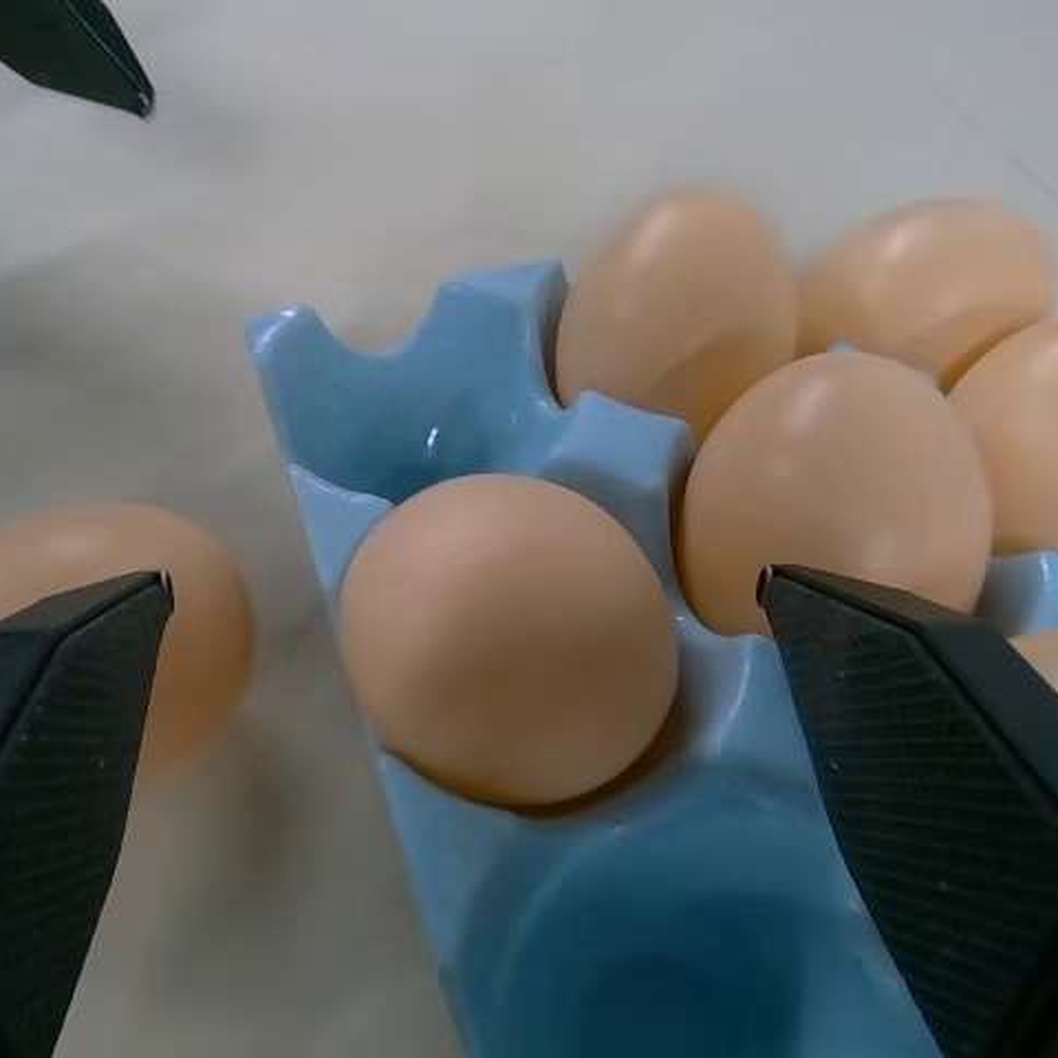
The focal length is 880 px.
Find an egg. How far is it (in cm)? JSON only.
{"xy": [510, 649], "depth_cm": 9.1}
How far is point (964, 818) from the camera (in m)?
0.068
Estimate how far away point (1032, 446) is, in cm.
13.0
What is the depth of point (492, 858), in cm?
9.3
